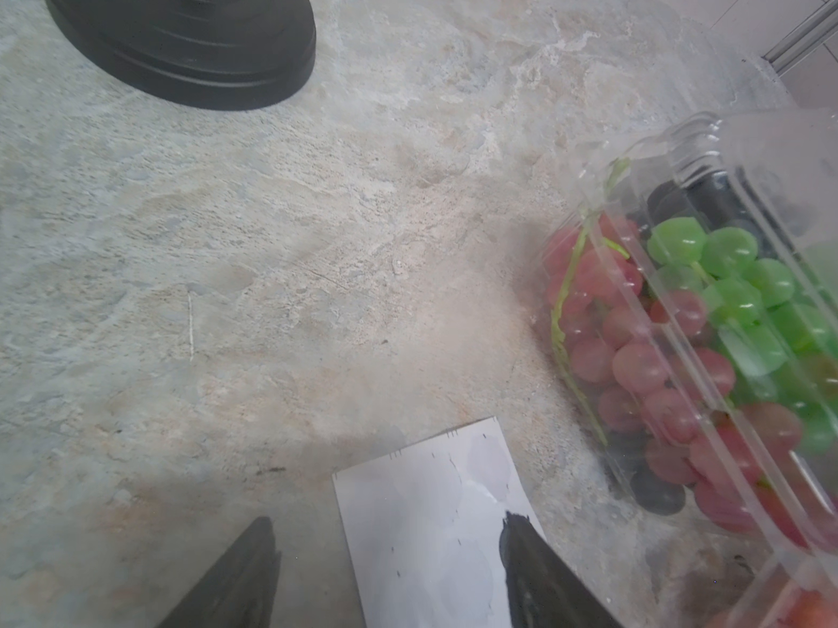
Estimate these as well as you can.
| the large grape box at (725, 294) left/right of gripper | right |
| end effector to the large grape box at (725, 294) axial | 2.5 inches |
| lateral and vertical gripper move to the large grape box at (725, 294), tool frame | right 5.0 inches and up 1.4 inches |
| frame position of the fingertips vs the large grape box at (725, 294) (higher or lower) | lower |
